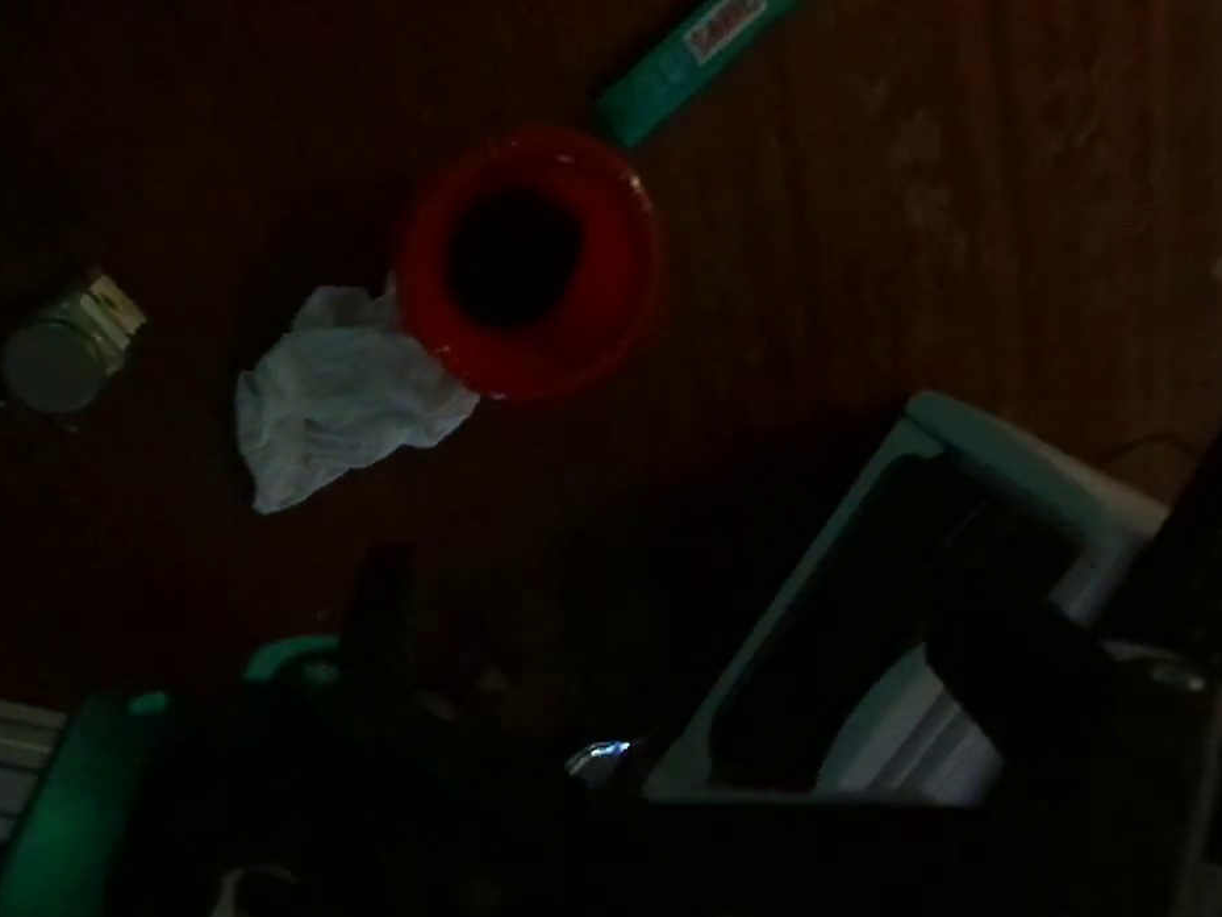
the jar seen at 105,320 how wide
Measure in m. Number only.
0.045

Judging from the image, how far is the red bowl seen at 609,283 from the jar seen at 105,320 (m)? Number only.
0.270

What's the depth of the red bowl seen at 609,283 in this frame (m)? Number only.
0.550

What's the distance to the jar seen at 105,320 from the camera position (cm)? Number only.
47.5

